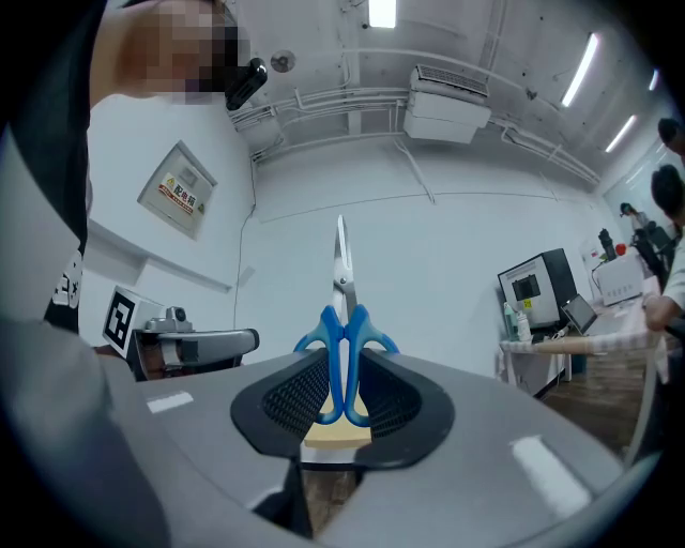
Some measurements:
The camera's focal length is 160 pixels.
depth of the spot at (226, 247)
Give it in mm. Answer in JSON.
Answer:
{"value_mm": 1096}
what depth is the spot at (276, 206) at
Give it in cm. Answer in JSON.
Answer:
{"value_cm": 148.1}
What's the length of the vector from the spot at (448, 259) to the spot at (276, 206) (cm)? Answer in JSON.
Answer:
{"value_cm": 163.6}
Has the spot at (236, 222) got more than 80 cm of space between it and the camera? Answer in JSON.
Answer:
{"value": true}
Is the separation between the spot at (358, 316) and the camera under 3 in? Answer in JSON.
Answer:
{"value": false}
